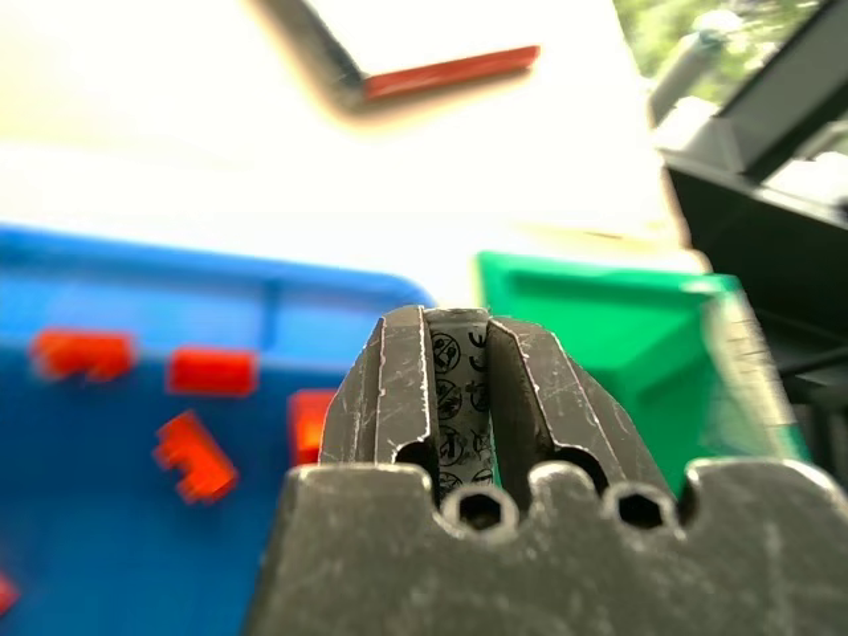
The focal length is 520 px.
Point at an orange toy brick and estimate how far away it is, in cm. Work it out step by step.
Location: (187, 447)
Edges: (165, 424), (220, 497)
Size in the image = sqrt((220 - 165)^2 + (497 - 424)^2) = 91 px
True size: about 3.9 cm
Distance from the camera = focal length * true size / size in the image = 520 * 3.9 / 91 = 22.3 cm
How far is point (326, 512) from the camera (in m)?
0.045
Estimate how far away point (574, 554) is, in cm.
4.1
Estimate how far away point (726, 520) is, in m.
0.044
